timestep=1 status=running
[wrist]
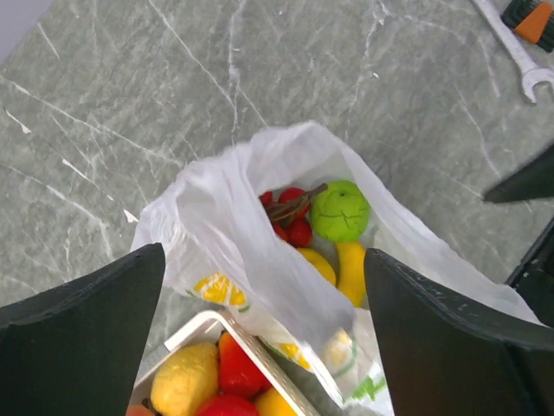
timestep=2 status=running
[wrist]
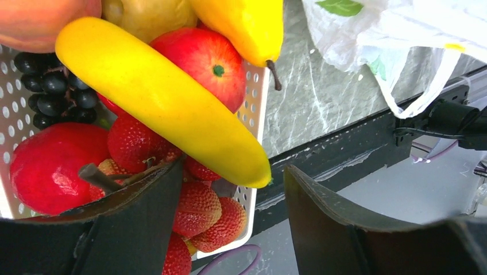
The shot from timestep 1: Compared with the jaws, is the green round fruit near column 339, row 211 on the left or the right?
Right!
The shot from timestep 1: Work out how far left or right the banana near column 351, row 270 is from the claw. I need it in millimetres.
89 mm to the right.
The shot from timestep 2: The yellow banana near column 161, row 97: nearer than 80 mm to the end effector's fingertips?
yep
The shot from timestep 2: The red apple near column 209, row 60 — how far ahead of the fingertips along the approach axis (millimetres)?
59 mm.
